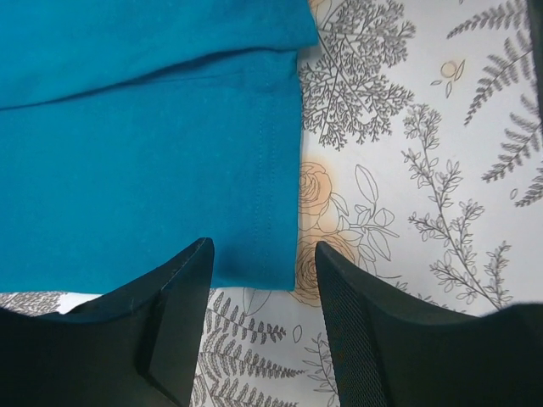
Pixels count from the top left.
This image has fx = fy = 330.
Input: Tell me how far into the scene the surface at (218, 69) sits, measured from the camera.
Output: around 16.7 cm
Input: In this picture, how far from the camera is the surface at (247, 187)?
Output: around 16.8 cm
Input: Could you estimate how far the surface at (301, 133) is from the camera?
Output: around 16.8 cm
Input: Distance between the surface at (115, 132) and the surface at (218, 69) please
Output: around 6.4 cm
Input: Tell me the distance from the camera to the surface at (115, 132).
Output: around 17.5 cm
